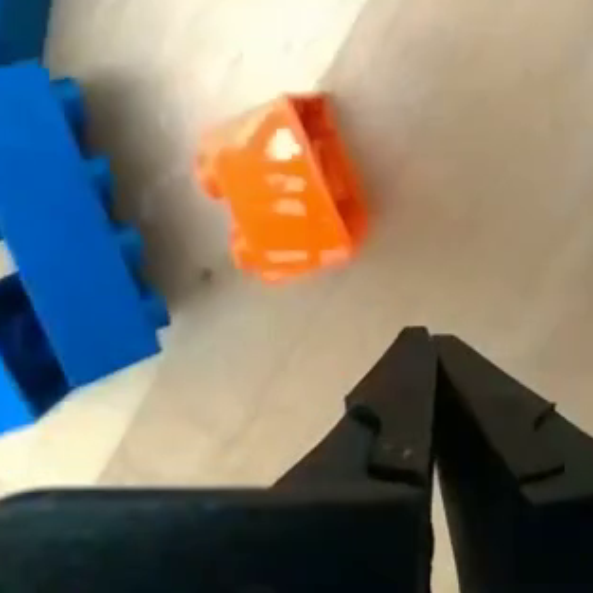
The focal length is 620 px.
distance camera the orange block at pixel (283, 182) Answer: 4.8 in
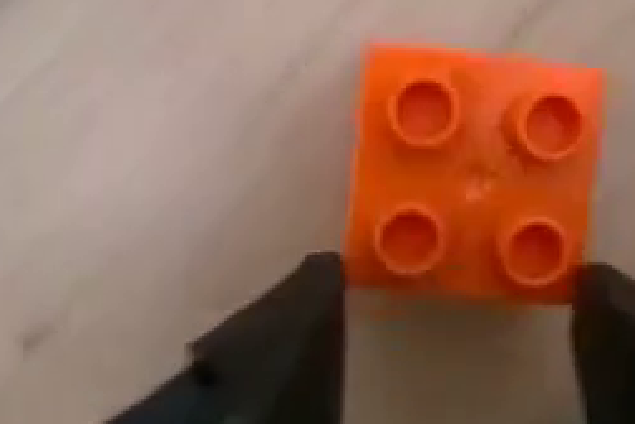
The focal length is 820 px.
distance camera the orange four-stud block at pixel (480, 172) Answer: 4.1 in
